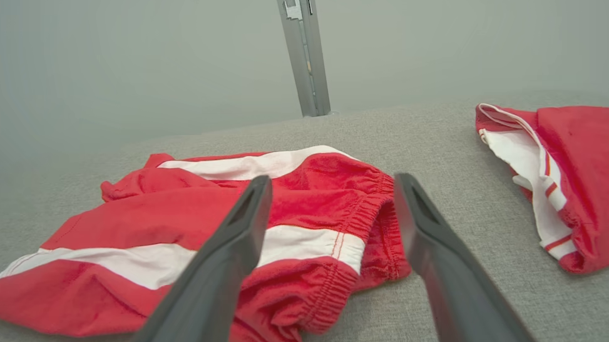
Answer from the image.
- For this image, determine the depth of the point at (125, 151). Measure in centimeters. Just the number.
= 48.0
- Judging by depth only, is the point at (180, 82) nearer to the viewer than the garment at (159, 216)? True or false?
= False
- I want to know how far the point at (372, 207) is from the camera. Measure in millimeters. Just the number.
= 201
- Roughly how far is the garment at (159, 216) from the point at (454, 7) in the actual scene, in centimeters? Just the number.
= 68.4
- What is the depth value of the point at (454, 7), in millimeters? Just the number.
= 620
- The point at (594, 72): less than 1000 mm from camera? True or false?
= True
